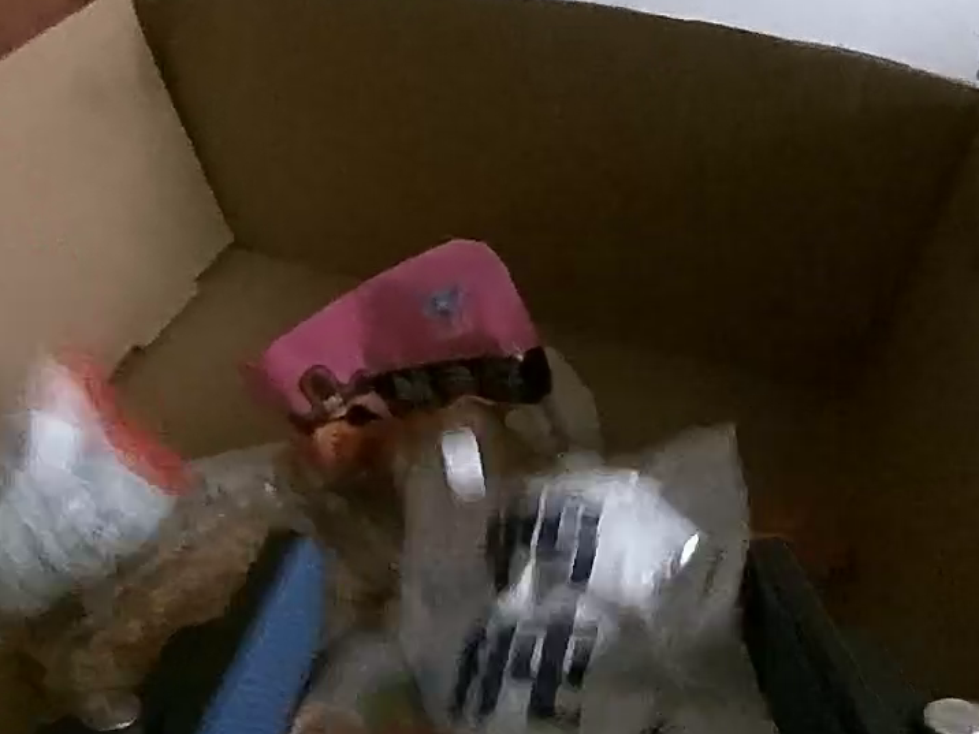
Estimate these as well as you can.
greater camera distance (the pink packet, the cardboard box @ (792, 242))	The cardboard box
the pink packet longest visible dimension	6.9 centimeters
direct distance the cardboard box @ (792, 242)–the pink packet @ (442, 328)	11.3 centimeters
